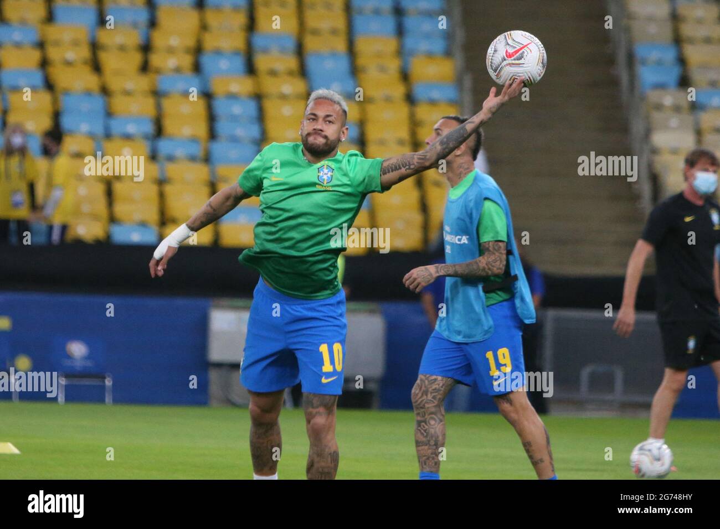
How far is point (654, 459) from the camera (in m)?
9.60
